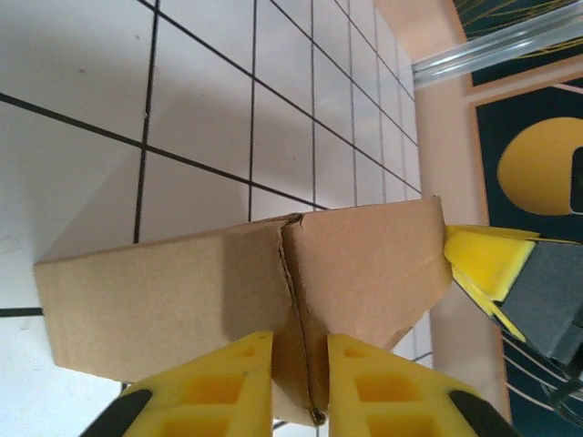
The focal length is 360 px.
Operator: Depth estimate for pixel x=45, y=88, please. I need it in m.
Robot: 0.185 m
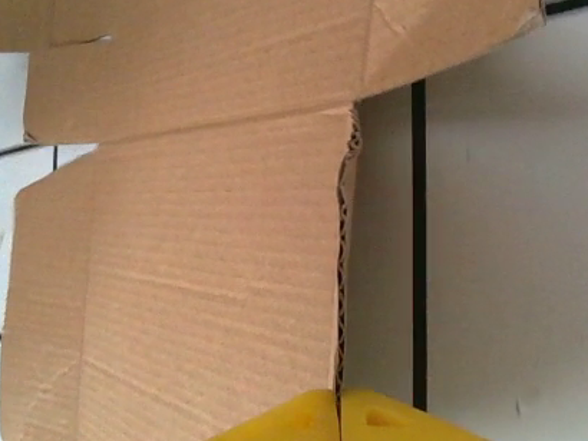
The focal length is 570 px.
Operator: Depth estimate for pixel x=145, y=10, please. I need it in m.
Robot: 0.220 m
